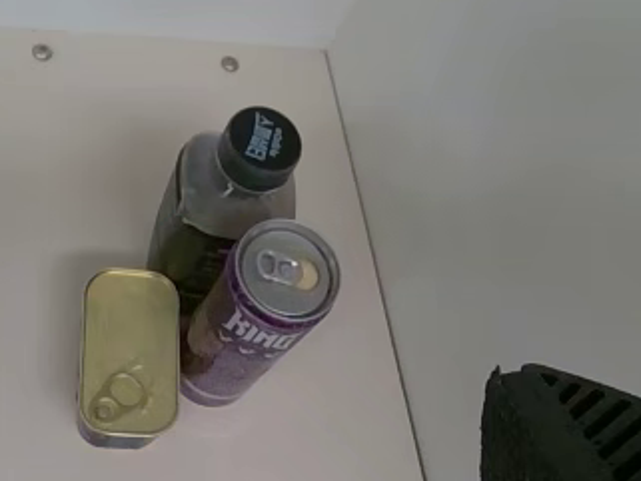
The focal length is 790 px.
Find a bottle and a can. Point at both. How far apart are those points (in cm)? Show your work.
Bottle: pixel (234, 176), depth ≈ 39.1 cm
Can: pixel (274, 292), depth ≈ 37.5 cm
Gap across the image ≈ 6.2 cm
Depth gap = 39.1 - 37.5 = 1.6 cm
Distance = √(gap across the image² + depth gap²) = √(6.2² + 1.6²) = 6.4 cm
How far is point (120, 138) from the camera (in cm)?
55.4
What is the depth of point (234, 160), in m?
0.383
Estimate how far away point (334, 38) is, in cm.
63.0
